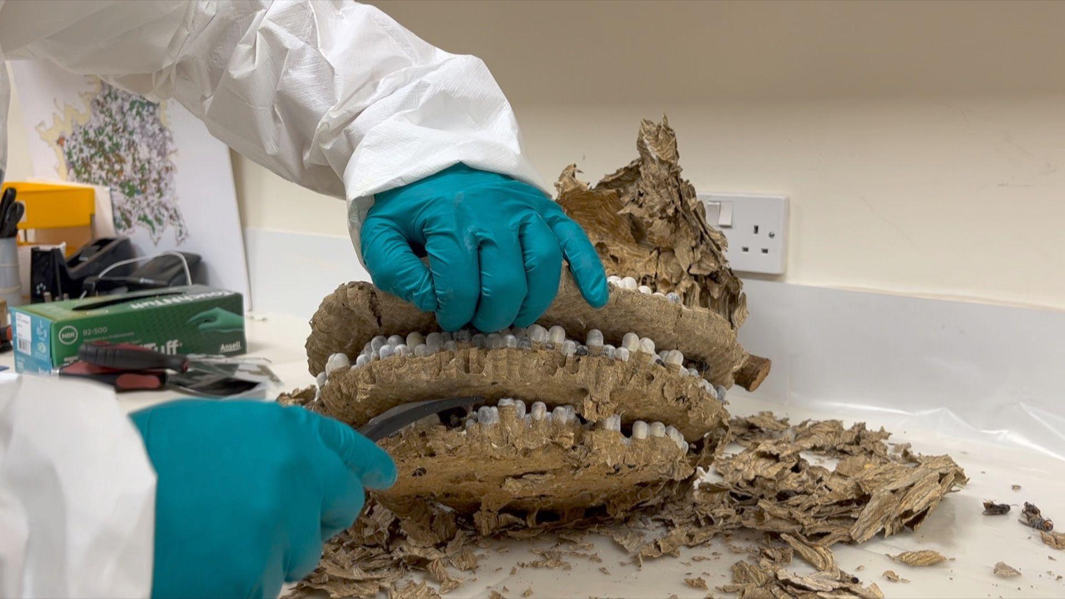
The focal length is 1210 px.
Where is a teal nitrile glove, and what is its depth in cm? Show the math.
Location: (477, 249)
Endpoints: (362, 231), (603, 271)
Size in the image = √((603 − 362)² + (271 − 231)²) = 244 px
Real size ≈ 13.9 cm
Depth = focal length × real size / size in the image = 1210 × 13.9 / 244 = 68.9 cm
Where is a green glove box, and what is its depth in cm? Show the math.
Location: (129, 325)
Endpoints: (14, 334), (242, 314)
Size in the image = √((242 − 14)² + (334 − 314)²) = 229 px
Real size ≈ 22.1 cm
Depth = focal length × real size / size in the image = 1210 × 22.1 / 229 = 116.8 cm
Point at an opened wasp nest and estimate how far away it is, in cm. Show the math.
Location: (559, 367)
Endpoints: (326, 412), (745, 300)
Size in the image = √((745 − 326)² + (412 − 300)²) = 434 px
Real size ≈ 24.6 cm
Depth = focal length × real size / size in the image = 1210 × 24.6 / 434 = 68.6 cm
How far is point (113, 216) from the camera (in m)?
1.613
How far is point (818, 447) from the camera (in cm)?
92.2
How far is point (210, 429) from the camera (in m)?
0.534
